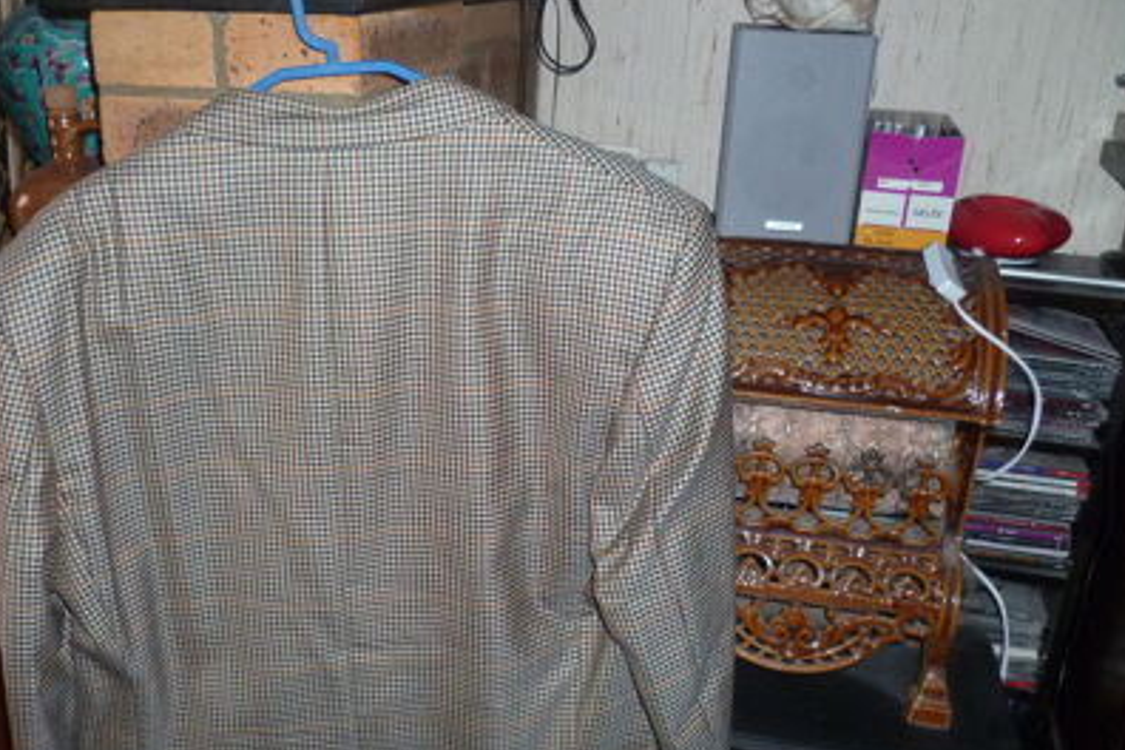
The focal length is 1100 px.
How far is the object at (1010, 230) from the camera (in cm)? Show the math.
Edges: (950, 220), (1072, 232)
Real size ≈ 13.0 cm
Size in pixels = sqrt((1072 - 950)^2 + (232 - 220)^2) = 123 px
Depth = focal length * real size / size in pixels = 1100 * 13.0 / 123 = 116.3 cm
